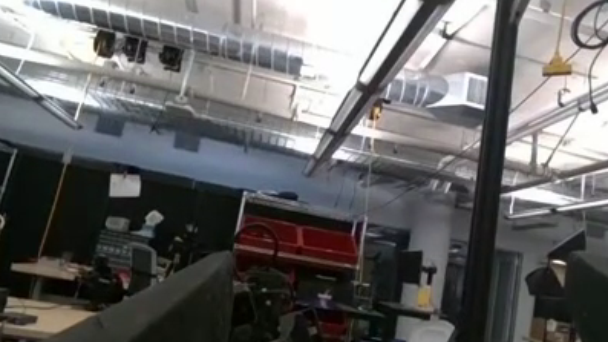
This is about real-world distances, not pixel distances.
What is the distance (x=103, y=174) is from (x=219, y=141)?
118.2 centimetres

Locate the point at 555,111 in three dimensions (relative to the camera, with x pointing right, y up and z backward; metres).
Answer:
(1.889, 0.453, -3.558)

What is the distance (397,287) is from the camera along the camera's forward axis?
4.742 meters

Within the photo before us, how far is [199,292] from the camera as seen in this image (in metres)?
0.088

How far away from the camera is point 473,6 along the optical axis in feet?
10.162

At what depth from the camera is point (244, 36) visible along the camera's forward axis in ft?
12.606

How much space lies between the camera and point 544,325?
5.394 metres

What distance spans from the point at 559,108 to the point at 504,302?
2.650 m

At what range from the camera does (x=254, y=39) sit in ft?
12.596

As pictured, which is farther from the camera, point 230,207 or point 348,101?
point 230,207

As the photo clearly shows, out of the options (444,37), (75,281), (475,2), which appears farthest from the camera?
(75,281)

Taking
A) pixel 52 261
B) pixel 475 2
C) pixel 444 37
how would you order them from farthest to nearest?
pixel 52 261
pixel 444 37
pixel 475 2

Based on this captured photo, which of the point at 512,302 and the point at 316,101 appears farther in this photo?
the point at 512,302

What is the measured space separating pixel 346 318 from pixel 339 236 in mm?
832

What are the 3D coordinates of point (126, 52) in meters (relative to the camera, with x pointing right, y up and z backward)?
(-1.485, 0.992, -4.422)

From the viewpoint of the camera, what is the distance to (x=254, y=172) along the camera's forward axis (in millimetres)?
5453

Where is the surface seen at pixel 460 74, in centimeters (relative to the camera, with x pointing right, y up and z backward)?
(123.4, 76.2, -383.1)

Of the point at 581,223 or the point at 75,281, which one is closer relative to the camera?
the point at 75,281

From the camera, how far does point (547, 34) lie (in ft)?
10.458

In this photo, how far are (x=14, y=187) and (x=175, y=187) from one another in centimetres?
134.8

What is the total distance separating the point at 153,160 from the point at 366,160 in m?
2.224

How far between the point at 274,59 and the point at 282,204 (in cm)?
176.9

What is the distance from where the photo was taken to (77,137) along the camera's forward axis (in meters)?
5.289
